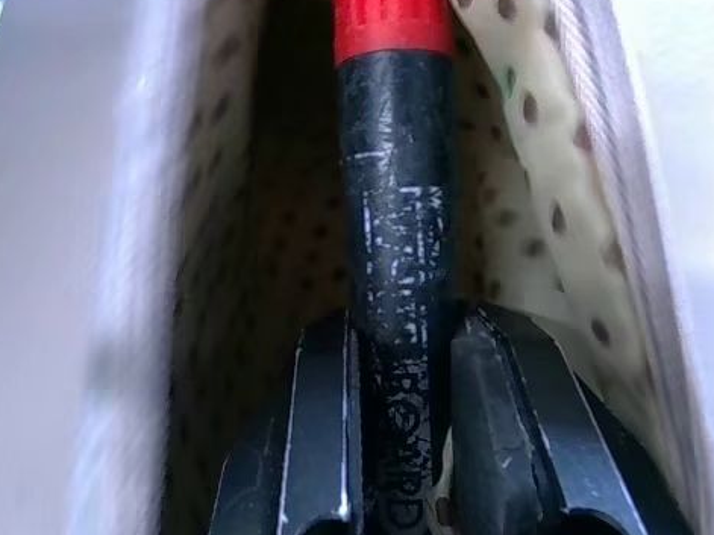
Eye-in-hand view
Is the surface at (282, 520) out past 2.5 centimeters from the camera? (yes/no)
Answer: Yes
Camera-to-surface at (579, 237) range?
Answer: 8.2 centimeters
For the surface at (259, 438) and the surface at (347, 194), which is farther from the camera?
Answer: The surface at (347, 194)
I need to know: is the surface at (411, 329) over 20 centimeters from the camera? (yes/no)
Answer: No
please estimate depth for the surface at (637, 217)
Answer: 7.1 centimeters
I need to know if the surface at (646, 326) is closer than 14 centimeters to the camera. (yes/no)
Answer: Yes
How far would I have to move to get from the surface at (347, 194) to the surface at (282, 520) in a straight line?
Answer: 4.6 centimeters
